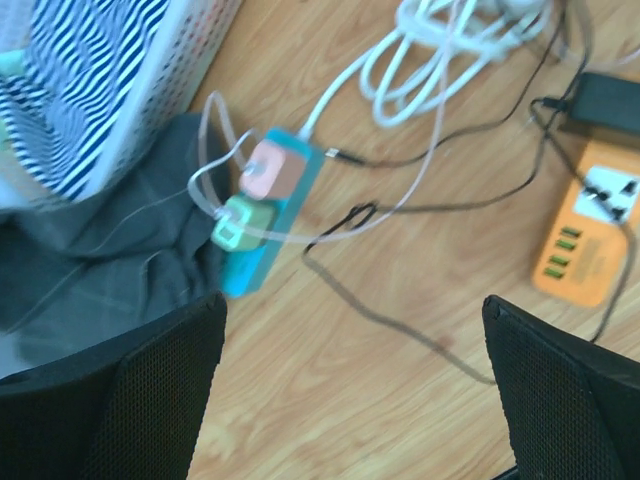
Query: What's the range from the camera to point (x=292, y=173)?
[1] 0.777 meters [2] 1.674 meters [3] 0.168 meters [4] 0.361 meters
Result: 4
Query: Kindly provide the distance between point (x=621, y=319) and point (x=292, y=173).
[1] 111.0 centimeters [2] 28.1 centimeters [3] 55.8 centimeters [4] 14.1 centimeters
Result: 2
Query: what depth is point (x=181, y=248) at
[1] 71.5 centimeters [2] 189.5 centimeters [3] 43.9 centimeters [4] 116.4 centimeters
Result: 3
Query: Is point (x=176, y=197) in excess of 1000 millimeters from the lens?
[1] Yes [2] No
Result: 2
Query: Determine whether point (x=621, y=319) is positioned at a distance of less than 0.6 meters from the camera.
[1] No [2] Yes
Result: 2
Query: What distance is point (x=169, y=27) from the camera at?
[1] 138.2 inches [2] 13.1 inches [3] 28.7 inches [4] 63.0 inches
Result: 2
